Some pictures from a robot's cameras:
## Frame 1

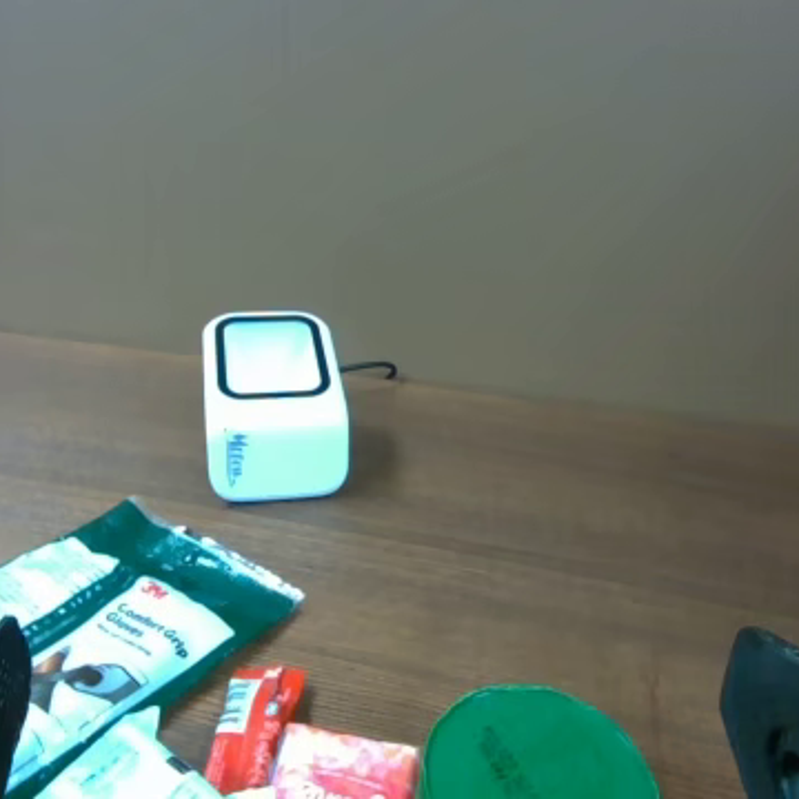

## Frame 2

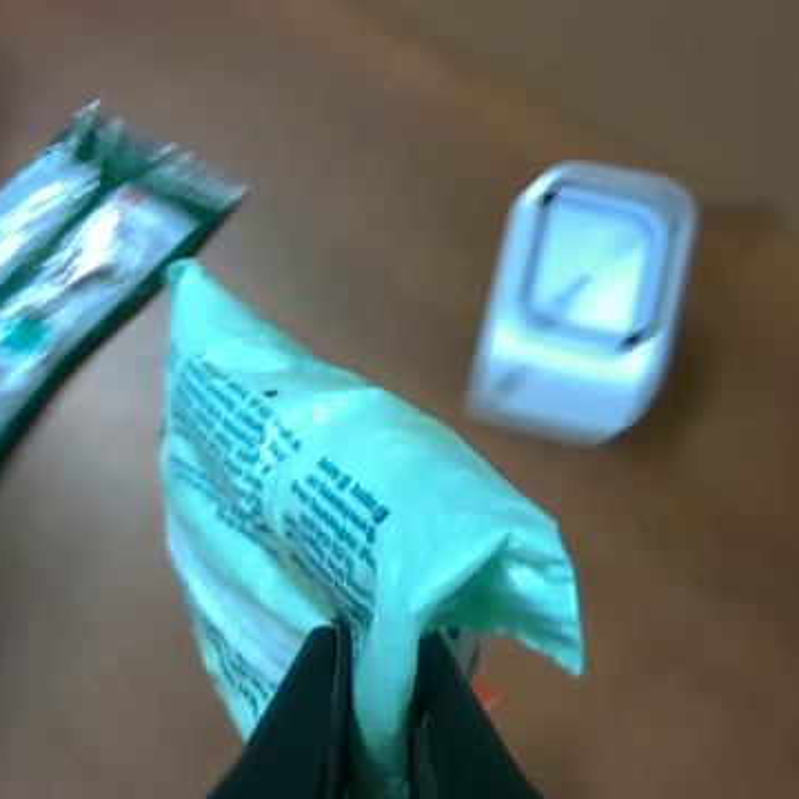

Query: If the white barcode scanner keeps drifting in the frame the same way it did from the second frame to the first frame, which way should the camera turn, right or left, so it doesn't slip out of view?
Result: Left.
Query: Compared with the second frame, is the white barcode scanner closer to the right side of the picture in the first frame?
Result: No.
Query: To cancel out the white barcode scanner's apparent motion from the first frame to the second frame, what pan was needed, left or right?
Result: Right.
